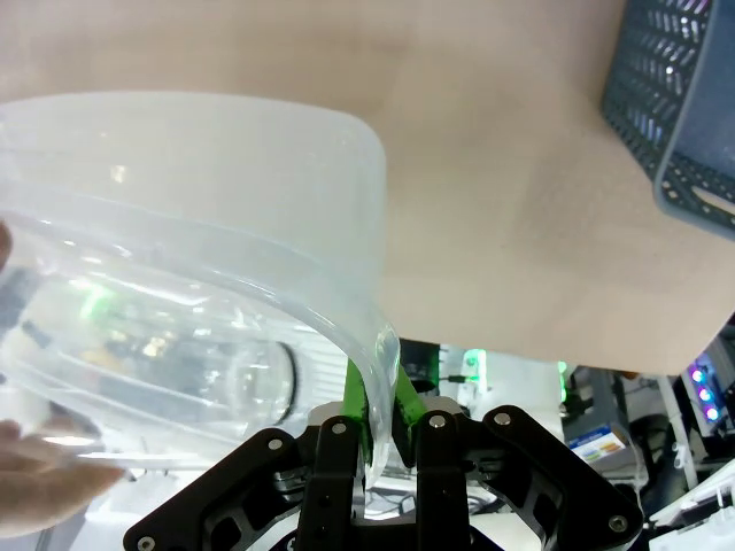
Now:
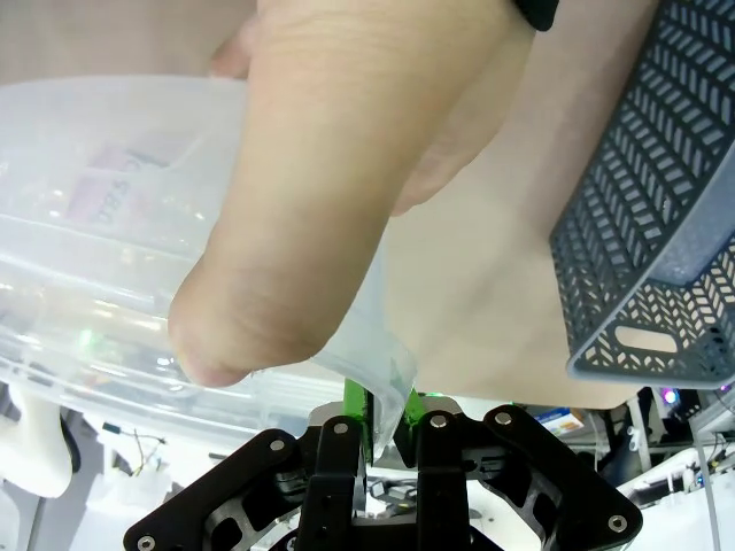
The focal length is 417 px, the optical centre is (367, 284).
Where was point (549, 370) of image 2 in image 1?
[613, 309]
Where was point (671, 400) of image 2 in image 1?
[713, 416]
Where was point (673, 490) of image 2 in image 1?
[723, 506]
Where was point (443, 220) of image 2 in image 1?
[488, 78]
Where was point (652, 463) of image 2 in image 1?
[699, 479]
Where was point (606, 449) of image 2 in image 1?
[645, 480]
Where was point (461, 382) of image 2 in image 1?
[513, 329]
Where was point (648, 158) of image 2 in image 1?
out of view
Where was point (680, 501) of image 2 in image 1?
[729, 516]
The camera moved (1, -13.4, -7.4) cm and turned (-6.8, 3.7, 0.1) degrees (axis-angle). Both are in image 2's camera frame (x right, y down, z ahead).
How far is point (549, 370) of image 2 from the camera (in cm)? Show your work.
Match in image 1: (613, 309)
Lens distortion: too large to triangulate
Depth by eye ≈ 50.0 cm
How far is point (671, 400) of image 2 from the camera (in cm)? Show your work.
Match in image 1: (713, 416)
Lens distortion: too large to triangulate
Depth by eye ≈ 162.9 cm
